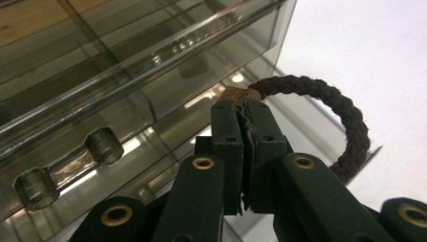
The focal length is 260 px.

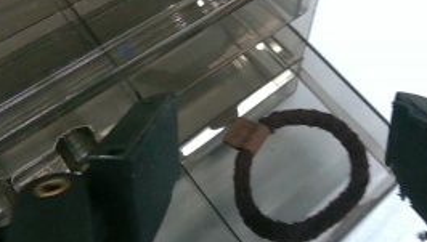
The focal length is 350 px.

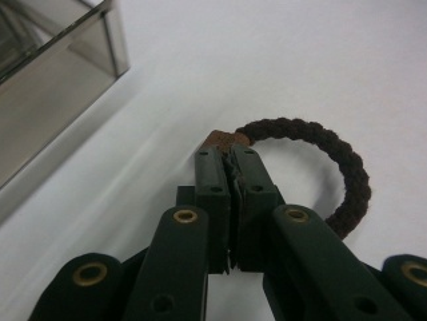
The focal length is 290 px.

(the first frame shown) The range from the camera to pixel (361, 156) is 90mm.
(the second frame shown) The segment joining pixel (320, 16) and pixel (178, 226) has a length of 164mm.
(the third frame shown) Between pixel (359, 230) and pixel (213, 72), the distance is 100mm.
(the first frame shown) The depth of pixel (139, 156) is 183mm.
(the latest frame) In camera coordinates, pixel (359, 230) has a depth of 120mm.
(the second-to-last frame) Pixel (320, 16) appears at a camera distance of 233mm.
